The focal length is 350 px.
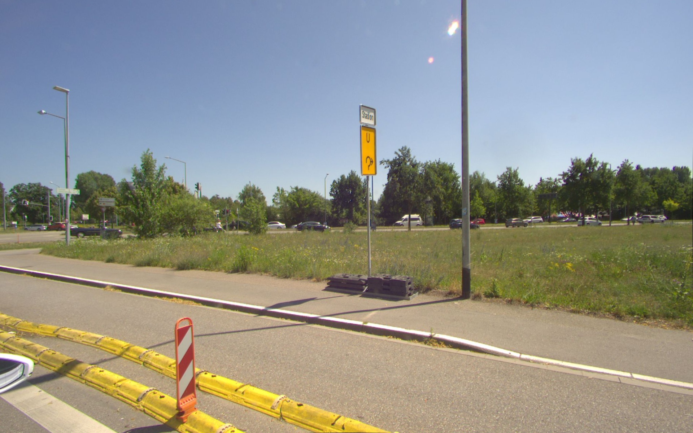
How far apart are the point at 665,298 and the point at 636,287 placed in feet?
2.13

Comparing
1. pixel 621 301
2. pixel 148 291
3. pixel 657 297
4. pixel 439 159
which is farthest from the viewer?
pixel 439 159

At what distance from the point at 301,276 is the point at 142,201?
2182cm

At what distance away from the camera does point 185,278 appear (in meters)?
9.13

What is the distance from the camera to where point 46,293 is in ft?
26.0

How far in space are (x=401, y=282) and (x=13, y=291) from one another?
907 centimetres

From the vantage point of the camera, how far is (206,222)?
27.3 metres

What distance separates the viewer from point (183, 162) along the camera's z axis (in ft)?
166

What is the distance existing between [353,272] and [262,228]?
25.9 metres

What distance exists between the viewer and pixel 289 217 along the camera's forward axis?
74.5 meters

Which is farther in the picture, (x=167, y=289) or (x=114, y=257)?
(x=114, y=257)

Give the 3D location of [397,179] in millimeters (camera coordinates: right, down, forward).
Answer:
(6550, -5438, 45465)

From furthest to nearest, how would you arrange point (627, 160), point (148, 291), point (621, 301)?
1. point (627, 160)
2. point (148, 291)
3. point (621, 301)

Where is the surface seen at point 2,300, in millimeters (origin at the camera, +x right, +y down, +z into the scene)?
(-6969, 1508, 7174)

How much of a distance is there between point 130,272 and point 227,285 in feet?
13.9

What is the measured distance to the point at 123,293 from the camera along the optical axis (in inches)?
313

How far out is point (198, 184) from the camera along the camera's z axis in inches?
1716

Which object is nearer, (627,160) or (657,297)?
(657,297)

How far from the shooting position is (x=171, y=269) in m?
10.8

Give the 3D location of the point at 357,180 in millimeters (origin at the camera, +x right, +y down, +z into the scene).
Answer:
(1964, -7917, 67872)

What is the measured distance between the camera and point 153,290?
7.80 m

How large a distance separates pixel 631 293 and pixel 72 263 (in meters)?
16.2

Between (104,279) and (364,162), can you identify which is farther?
(104,279)
